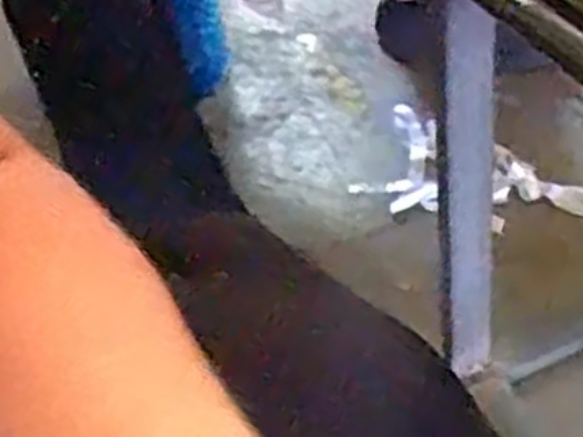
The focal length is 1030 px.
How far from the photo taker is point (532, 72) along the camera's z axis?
1.179 metres

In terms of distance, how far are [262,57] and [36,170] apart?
0.974 meters

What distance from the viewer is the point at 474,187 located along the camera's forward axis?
2.430 ft

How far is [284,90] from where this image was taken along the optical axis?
124.8cm

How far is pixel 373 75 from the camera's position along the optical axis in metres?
1.250

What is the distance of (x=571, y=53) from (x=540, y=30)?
2.0 cm

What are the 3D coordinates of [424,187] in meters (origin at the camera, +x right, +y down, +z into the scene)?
(0.146, -0.034, 1.119)

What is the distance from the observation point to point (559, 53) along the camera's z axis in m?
0.376

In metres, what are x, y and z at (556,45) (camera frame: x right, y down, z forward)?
(0.099, -0.065, 0.377)

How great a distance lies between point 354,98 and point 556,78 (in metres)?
0.241

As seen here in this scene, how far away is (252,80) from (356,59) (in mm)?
130

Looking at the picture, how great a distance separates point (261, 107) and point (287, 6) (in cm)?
21.4

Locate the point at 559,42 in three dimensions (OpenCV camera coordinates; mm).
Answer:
(100, -66, 376)

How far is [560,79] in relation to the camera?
1167 millimetres

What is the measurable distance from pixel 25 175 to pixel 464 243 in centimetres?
47.1

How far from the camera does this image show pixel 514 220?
1.063 meters

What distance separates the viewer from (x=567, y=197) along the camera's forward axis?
105.1cm

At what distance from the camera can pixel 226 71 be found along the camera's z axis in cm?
125.0
